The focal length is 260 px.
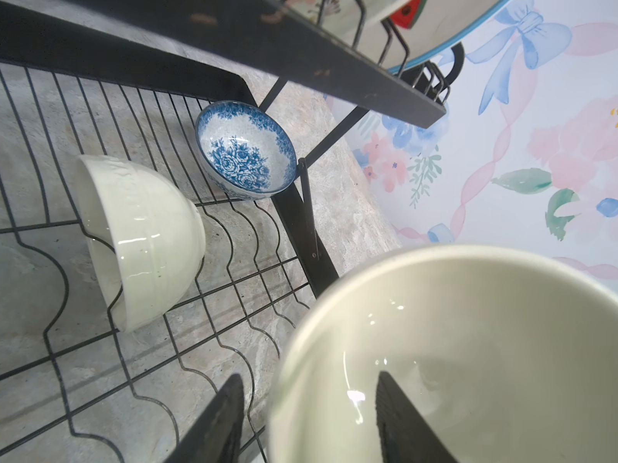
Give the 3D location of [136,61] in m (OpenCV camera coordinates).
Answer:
(-0.180, -0.165, 0.275)

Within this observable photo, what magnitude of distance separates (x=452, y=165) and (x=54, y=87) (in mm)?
645

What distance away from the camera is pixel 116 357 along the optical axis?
20.9cm

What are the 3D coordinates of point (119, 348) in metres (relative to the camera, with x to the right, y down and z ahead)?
(-0.154, 0.089, 0.211)

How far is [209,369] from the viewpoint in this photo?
247 millimetres

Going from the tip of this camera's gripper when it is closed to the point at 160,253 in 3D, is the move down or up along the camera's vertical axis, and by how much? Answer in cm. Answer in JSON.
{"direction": "up", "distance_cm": 4.1}

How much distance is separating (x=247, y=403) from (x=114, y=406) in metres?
0.111

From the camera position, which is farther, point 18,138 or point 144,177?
point 18,138

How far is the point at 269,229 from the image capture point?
1.211ft

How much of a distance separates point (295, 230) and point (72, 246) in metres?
0.220

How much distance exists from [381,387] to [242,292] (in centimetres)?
24.0

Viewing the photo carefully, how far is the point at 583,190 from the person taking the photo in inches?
17.69

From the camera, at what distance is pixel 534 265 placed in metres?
0.084

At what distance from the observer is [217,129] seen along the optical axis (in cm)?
31.2

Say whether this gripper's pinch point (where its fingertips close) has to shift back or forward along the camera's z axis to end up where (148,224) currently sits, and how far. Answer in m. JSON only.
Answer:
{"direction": "forward", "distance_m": 0.057}

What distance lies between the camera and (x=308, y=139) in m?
0.543

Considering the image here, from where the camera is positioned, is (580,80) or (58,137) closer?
(58,137)

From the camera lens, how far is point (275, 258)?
357 millimetres

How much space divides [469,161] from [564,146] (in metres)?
0.143

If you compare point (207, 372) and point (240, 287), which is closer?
point (207, 372)

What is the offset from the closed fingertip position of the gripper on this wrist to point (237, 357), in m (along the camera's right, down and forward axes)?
(-0.074, 0.069, 0.175)

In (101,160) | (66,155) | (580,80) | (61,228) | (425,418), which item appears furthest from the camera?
(580,80)

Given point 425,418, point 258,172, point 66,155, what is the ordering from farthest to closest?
point 258,172 > point 66,155 > point 425,418

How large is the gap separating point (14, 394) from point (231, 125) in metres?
0.287

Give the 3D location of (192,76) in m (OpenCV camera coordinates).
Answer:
(-0.145, -0.179, 0.326)

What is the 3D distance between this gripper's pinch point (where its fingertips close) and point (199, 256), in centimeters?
11.8

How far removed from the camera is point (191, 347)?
0.788 ft
